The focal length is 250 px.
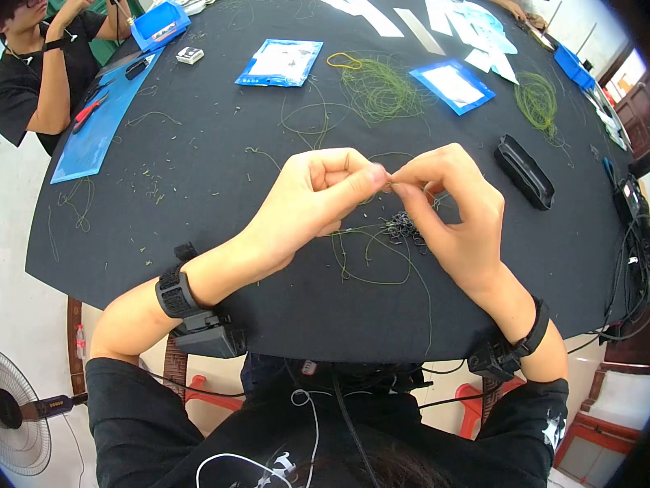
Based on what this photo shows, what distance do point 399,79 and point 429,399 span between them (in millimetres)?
1175

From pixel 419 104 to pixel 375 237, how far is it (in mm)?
200

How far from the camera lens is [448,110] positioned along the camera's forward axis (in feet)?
0.913

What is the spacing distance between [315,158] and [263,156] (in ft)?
0.381

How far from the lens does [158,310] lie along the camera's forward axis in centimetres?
17.2

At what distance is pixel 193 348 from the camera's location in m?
0.187

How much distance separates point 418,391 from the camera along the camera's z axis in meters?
0.883

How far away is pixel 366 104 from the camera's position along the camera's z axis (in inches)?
10.87

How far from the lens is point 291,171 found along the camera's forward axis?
167 mm

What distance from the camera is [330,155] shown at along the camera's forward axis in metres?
0.174

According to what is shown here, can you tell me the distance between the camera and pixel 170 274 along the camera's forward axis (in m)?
0.165

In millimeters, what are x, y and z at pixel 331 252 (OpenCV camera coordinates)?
(6, 8, 241)

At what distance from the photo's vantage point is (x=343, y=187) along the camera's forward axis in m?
0.156

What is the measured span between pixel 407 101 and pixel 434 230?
0.708 feet

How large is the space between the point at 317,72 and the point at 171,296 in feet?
1.090

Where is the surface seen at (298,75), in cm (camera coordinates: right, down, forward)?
(-3.3, -23.2, 28.4)

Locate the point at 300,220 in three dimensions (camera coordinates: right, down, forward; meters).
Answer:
(-0.015, -0.015, 0.151)
